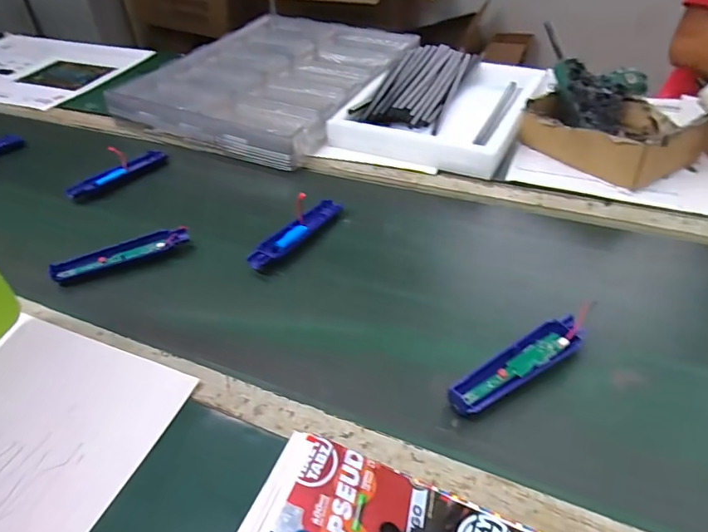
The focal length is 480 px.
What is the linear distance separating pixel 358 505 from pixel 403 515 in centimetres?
3.6

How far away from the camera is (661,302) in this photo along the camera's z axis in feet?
2.221

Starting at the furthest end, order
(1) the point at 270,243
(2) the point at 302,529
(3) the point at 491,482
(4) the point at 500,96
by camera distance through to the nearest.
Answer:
1. (4) the point at 500,96
2. (1) the point at 270,243
3. (3) the point at 491,482
4. (2) the point at 302,529

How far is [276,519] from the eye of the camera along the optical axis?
369 millimetres

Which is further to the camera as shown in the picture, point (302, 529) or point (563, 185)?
point (563, 185)

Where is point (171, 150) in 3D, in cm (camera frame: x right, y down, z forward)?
(-33.4, -21.0, 86.4)

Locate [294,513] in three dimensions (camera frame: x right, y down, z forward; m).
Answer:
(-0.047, 0.192, 0.372)

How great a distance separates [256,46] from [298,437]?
3.476ft

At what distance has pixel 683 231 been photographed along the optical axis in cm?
64.4

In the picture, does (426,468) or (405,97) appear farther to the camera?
(405,97)

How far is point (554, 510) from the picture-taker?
0.386m

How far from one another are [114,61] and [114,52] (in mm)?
21

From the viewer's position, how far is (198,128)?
84.6 cm

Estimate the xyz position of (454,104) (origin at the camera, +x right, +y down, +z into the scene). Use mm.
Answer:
(181, -293, 879)

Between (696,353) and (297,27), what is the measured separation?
44.26 inches

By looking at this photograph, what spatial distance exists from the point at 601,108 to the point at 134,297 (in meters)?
0.740

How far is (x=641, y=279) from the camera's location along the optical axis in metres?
0.677

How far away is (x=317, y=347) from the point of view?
2.193ft

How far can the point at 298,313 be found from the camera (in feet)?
2.150

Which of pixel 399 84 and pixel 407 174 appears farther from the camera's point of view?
pixel 399 84

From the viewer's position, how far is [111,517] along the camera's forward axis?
39.1 centimetres

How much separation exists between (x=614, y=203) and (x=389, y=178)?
0.321 metres

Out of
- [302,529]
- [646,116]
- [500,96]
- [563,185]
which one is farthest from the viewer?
[500,96]
